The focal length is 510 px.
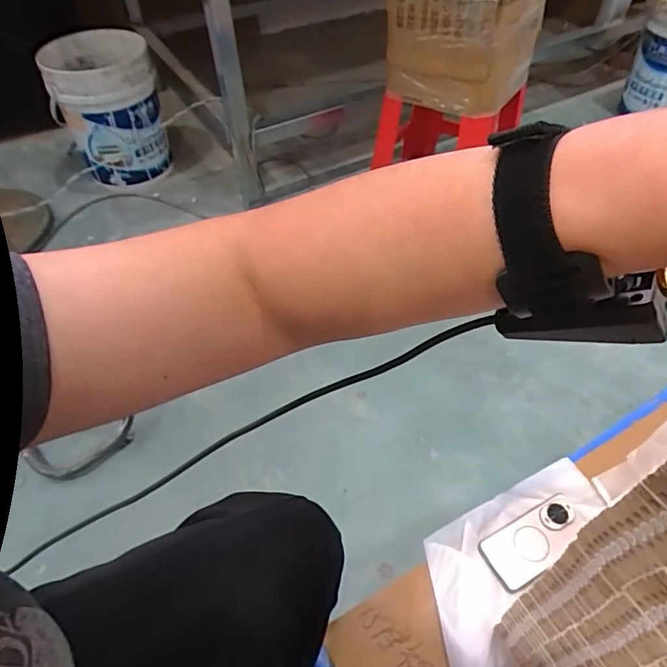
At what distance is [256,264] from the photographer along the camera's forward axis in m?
0.26

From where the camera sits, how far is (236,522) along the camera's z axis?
458 mm

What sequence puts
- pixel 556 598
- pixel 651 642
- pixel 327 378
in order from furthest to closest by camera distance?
pixel 327 378 → pixel 556 598 → pixel 651 642

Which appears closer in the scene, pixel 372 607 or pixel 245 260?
pixel 245 260

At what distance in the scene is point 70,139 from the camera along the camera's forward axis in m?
1.89

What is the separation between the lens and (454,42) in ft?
3.78

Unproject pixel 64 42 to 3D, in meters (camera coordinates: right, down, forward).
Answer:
(-0.796, -0.862, 1.513)

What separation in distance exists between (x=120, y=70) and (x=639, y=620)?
63.32 inches

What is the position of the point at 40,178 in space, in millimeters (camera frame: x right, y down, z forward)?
(-980, -520, 1711)

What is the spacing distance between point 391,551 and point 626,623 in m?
0.52

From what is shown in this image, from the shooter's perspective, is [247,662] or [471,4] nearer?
[247,662]

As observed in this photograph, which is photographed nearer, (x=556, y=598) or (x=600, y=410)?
(x=556, y=598)

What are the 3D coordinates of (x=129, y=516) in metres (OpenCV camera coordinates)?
(-0.387, 0.347, 0.969)

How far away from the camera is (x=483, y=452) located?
40.03 inches

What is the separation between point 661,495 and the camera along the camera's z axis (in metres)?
0.33

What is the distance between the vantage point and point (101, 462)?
1029 mm

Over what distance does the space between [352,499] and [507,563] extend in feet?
1.05

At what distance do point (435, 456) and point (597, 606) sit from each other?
55.0 cm

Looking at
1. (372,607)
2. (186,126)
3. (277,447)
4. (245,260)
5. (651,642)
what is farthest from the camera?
(186,126)

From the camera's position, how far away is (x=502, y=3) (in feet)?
3.49

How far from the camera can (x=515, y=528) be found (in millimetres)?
778

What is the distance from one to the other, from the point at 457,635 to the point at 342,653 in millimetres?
156

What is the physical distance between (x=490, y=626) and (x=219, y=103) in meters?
1.43
